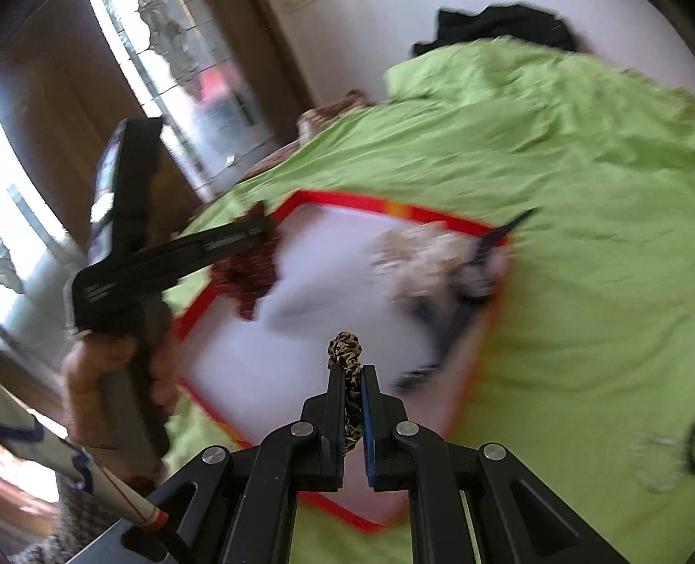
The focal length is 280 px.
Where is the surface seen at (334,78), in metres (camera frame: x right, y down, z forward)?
(-0.051, -0.830, 0.935)

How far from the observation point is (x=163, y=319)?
14.9cm

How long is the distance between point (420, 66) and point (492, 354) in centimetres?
59.0

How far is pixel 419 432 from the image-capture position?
0.072 metres

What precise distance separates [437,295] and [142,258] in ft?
0.657

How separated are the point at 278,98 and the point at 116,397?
1104 mm

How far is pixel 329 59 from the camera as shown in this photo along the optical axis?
862 millimetres

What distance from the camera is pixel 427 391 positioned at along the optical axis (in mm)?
186

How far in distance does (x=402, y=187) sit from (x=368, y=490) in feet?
1.092

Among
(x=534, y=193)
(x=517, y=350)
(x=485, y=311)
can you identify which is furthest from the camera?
(x=534, y=193)

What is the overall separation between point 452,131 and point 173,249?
1.413 ft

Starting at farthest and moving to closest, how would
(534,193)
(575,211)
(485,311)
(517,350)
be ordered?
(534,193), (575,211), (485,311), (517,350)

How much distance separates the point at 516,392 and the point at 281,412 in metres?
0.178

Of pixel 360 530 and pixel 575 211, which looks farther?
pixel 575 211

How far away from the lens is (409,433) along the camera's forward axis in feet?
0.232

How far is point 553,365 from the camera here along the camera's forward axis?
0.165 m

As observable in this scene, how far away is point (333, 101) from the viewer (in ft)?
3.406

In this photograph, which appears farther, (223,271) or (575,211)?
(575,211)

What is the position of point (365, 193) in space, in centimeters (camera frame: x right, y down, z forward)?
(2.3, -11.9, 36.4)

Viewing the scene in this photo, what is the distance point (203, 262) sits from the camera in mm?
138

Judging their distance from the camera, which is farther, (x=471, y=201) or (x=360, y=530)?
(x=471, y=201)

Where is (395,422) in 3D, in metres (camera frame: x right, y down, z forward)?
(0.015, 0.044, 0.080)

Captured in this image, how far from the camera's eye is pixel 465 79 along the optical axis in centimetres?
41.1
